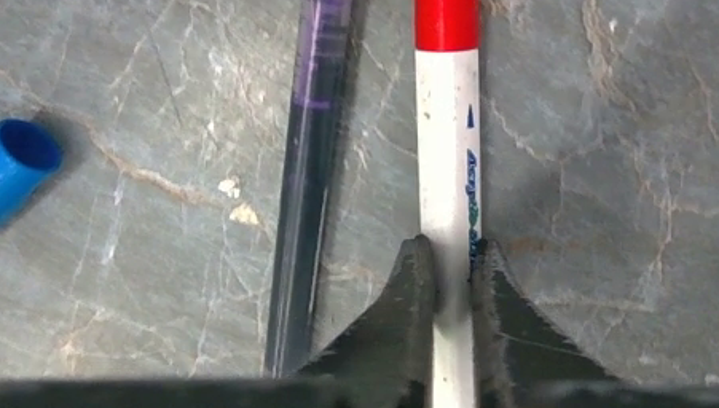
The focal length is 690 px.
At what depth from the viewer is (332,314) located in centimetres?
16.5

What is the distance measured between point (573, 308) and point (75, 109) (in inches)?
4.75

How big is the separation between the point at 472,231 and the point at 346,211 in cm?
3.0

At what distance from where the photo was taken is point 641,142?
13.6cm

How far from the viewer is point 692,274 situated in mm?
141

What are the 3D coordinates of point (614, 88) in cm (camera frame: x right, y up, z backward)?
(5.2, 2.4, -13.4)

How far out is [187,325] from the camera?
0.175m

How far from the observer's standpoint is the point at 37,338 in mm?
187

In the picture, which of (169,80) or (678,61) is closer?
(678,61)

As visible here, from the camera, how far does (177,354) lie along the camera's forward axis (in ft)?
0.585

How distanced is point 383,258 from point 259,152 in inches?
1.44

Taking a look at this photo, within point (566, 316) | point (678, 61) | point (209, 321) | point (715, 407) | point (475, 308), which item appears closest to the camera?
point (715, 407)

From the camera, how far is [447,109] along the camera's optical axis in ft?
0.438

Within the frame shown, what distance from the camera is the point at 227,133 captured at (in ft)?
0.518

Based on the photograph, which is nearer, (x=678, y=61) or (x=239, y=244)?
(x=678, y=61)

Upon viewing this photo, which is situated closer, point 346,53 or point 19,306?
point 346,53

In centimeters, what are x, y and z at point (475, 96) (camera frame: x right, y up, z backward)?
(2.3, 2.1, -13.5)

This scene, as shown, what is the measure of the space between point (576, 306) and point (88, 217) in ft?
0.378

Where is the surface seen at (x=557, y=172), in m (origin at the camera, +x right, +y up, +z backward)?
(0.042, 0.007, -0.142)

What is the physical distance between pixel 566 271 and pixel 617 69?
0.149 feet

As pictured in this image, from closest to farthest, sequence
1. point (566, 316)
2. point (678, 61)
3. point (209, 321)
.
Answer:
point (678, 61) → point (566, 316) → point (209, 321)

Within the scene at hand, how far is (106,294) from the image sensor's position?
17.8 cm

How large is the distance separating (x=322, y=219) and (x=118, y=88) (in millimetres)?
54
